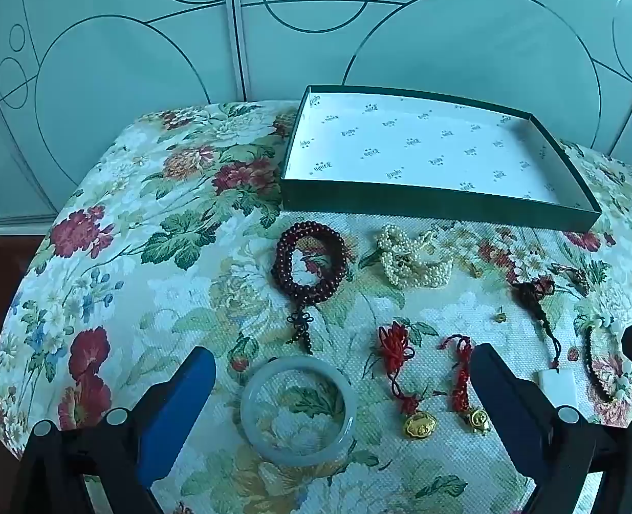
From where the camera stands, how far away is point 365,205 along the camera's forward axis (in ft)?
0.85

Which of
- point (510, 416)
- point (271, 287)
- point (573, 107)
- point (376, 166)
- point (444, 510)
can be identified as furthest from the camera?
point (573, 107)

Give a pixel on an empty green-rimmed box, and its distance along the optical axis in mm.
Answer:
[441, 214], 258 mm

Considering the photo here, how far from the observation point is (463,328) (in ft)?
0.66

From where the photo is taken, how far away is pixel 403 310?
0.21m

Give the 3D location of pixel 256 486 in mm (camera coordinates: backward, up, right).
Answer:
(-145, -133, -38)

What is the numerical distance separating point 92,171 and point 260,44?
0.989 ft

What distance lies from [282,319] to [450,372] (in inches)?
4.69

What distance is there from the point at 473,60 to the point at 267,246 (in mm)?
405

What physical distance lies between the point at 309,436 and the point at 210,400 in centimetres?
6.7

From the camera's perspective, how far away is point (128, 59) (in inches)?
15.37

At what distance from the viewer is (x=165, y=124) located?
0.40 meters

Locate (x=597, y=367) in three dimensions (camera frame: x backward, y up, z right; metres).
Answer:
(-0.165, -0.090, 0.226)

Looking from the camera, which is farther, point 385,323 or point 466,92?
point 466,92

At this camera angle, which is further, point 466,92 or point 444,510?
point 466,92

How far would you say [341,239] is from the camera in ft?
0.79

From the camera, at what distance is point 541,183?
29.7 cm

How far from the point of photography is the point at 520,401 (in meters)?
0.07
